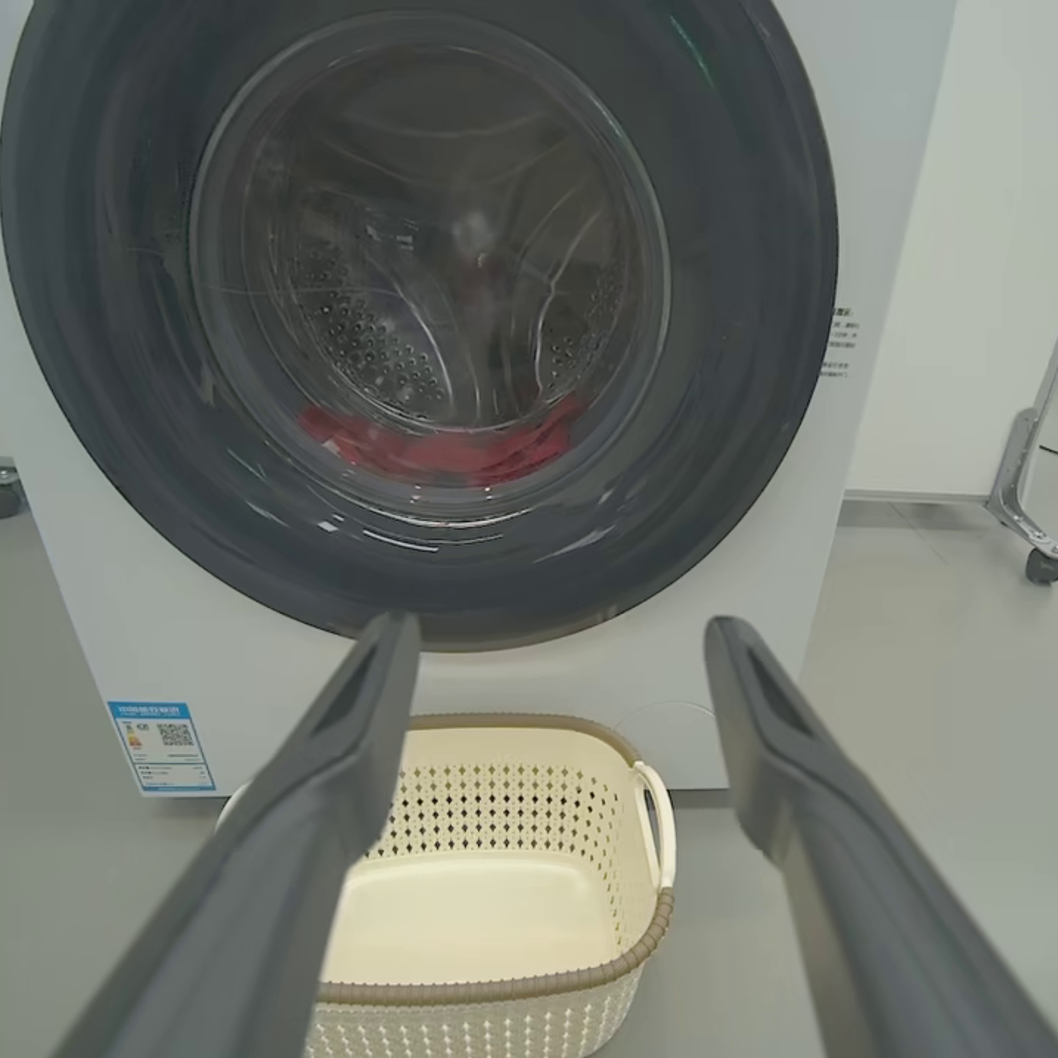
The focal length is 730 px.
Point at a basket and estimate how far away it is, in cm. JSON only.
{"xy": [505, 905], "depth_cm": 53.3}
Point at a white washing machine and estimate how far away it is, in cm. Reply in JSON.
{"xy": [427, 263], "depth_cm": 45.1}
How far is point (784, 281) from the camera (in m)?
0.39
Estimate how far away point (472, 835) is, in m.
0.56
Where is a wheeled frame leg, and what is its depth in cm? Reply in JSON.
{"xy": [1049, 555], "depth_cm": 97.7}
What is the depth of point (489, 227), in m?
0.44
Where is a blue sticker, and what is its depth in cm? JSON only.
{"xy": [157, 732], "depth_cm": 54.7}
